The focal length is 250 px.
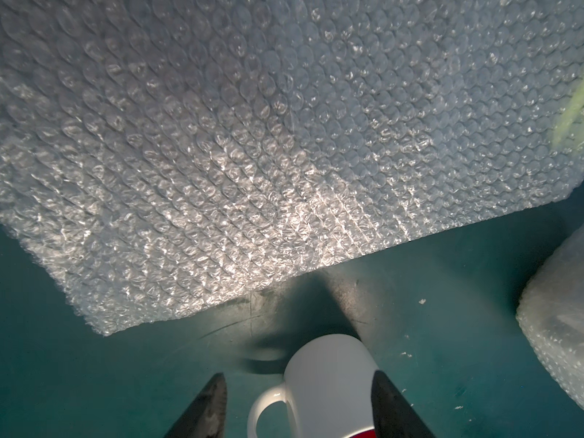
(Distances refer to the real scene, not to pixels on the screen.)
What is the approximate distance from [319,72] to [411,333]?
0.234 meters

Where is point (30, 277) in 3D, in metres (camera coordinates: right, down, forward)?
(-0.159, 0.033, 0.153)

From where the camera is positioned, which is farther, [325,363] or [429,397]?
[429,397]

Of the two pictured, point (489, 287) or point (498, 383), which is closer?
point (489, 287)

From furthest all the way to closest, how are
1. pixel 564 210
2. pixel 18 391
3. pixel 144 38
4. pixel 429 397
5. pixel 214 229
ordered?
1. pixel 429 397
2. pixel 564 210
3. pixel 18 391
4. pixel 214 229
5. pixel 144 38

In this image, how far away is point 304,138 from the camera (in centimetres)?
14.6

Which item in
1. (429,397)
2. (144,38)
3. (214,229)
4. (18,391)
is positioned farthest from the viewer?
(429,397)

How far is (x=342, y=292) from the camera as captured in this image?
0.668ft

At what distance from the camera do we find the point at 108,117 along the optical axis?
0.127 metres

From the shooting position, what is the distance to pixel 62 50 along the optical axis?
0.384ft

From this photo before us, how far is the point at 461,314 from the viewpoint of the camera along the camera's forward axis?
0.243m

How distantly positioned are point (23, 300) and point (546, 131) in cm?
37.6

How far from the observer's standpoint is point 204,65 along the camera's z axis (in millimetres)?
129

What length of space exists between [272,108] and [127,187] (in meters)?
0.090

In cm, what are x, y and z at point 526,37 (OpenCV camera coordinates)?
(14.7, -10.6, 15.0)

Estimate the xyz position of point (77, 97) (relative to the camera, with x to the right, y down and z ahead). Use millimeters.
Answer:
(-103, -55, 123)

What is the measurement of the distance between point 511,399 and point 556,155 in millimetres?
333

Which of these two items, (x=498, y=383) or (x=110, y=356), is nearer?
(x=110, y=356)

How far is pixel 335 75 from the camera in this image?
14.0 centimetres

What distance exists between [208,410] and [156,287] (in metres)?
0.114

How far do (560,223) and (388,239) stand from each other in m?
0.181

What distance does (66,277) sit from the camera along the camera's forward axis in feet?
0.511

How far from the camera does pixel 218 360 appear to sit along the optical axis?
0.206 m
